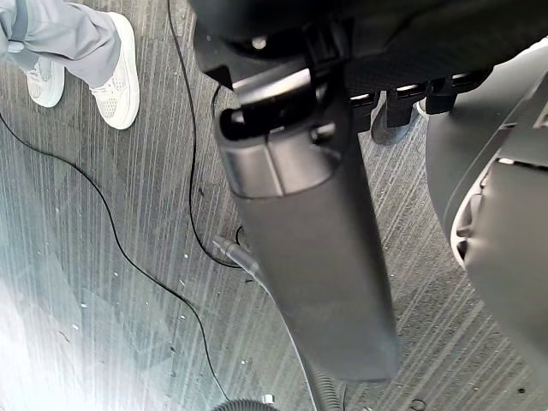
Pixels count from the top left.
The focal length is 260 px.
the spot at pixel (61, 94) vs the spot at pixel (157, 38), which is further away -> spot at pixel (61, 94)
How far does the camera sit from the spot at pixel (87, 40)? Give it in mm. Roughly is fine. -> 592
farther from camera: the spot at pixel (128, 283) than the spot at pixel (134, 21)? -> Yes.
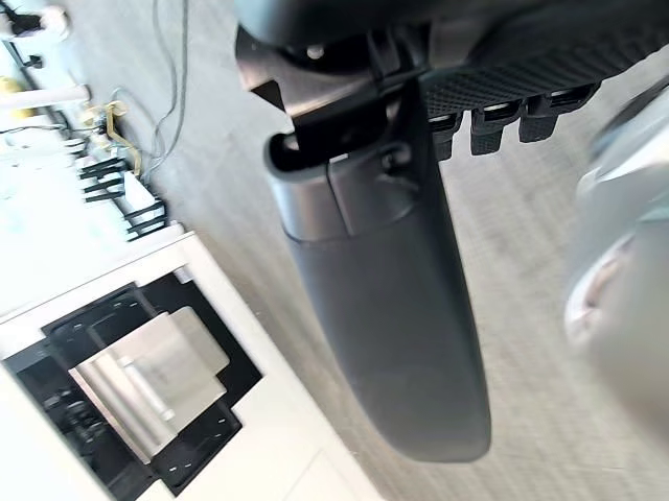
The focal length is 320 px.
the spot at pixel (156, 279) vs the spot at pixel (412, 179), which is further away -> spot at pixel (156, 279)
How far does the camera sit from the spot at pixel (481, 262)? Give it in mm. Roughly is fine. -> 679
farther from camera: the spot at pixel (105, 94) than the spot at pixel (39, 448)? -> Yes.
